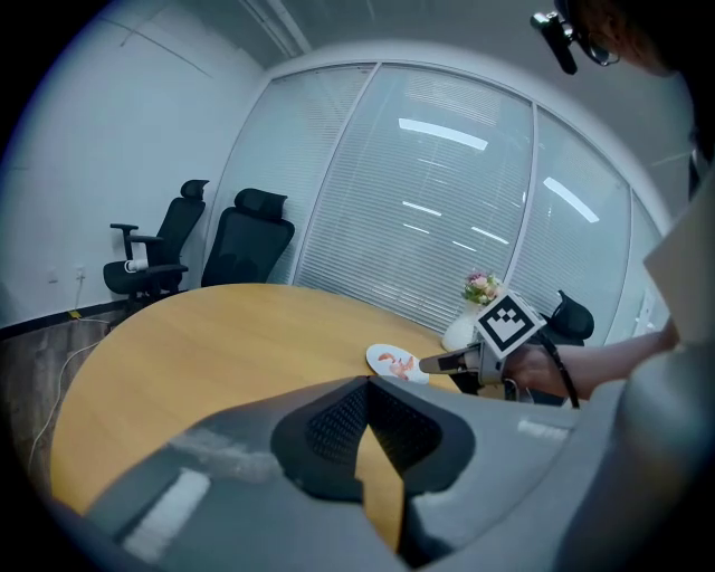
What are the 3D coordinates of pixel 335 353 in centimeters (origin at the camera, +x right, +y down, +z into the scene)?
(-5.0, 13.5, 33.6)

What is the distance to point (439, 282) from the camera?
0.74m

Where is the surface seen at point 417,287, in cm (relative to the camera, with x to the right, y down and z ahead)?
(27.1, -0.6, 77.0)

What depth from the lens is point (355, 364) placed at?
1.056ft

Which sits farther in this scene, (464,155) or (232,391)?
(464,155)

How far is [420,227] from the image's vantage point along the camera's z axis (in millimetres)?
731

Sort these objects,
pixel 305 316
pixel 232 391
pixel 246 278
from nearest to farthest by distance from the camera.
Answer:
pixel 232 391 → pixel 305 316 → pixel 246 278

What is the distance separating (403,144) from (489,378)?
0.99m

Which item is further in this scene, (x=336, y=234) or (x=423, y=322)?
(x=336, y=234)

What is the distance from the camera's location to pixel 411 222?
2.424 ft

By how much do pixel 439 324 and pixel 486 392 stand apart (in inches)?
24.23

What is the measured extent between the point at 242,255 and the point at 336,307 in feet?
2.14

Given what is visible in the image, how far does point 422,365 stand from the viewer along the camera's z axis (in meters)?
0.25

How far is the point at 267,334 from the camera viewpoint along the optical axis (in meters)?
0.31

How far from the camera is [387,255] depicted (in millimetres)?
791

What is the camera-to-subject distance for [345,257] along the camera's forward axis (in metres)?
0.85

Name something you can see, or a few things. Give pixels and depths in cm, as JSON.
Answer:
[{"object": "plate", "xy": [394, 361], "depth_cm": 36.7}, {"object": "table", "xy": [223, 358], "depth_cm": 20.7}]

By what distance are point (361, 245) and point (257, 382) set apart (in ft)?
2.38
